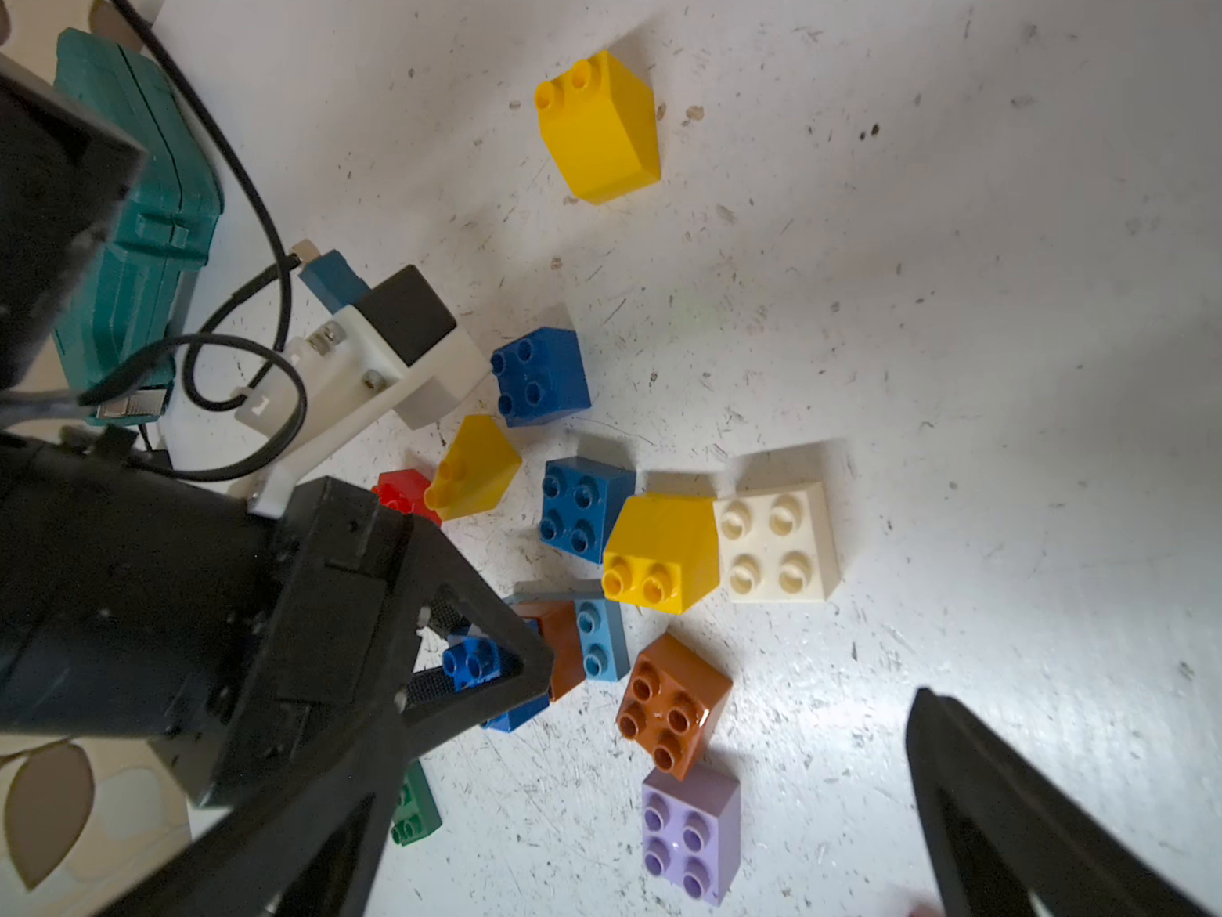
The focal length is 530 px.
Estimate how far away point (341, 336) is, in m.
0.184
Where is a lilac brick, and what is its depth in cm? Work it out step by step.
Location: (693, 810)
Opposite edges: (643, 835), (739, 835)
Size in the image = 739 - 643 = 96 px
True size ~ 3.5 cm
Distance = focal length * true size / size in the image = 530 * 3.5 / 96 = 19.3 cm
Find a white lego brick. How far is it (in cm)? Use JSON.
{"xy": [776, 550], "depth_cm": 16.2}
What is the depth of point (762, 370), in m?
0.182
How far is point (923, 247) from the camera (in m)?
0.154
